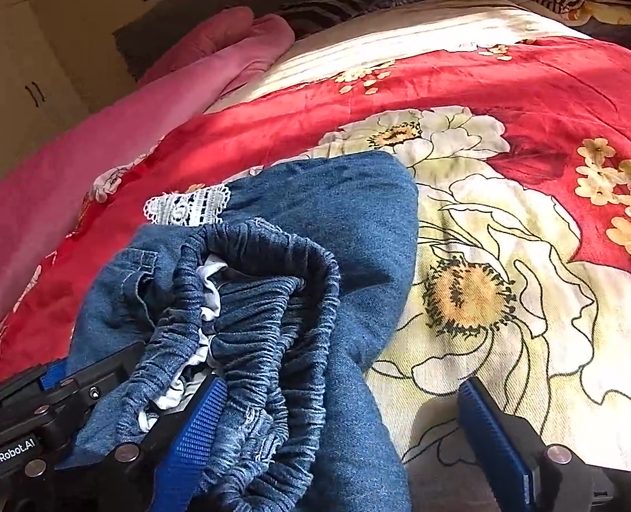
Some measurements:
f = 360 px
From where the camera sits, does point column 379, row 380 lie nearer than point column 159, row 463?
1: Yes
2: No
2

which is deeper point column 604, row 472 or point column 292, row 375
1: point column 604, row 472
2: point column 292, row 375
2

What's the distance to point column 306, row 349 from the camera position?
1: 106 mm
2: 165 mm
1

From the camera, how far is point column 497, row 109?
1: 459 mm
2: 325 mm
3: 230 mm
3

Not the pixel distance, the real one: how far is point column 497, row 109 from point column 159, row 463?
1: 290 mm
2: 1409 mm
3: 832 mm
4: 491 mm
1

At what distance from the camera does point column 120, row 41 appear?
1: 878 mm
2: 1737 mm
2

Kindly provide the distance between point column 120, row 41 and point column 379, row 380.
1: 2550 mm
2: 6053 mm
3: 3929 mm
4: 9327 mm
1

